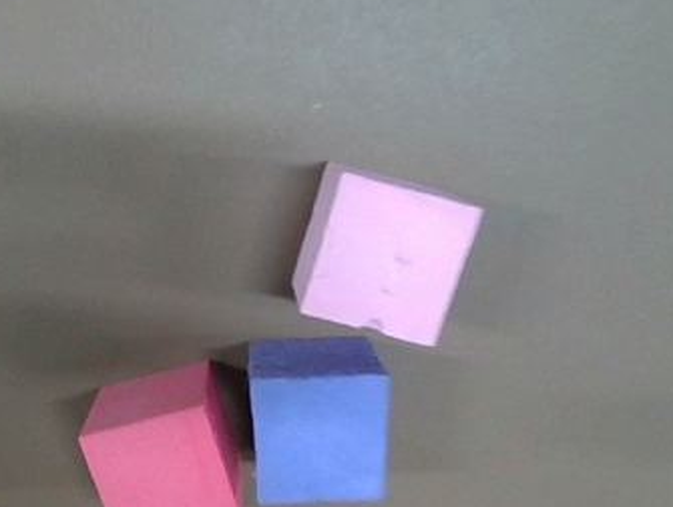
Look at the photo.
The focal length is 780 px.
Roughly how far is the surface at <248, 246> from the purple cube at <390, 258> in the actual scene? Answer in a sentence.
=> A straight line from the surface at <248, 246> to the purple cube at <390, 258> would be 8.3 cm long.
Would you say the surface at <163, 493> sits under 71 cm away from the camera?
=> Yes.
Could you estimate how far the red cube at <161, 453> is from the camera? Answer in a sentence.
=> Along the camera's viewing axis, the red cube at <161, 453> is 33.7 cm out.
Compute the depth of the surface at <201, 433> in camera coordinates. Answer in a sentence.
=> In this image, the depth of the surface at <201, 433> is roughly 33.7 cm.
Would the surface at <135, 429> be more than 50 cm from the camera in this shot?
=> No.
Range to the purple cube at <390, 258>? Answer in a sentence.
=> The range from the camera to the purple cube at <390, 258> is 33.1 cm.
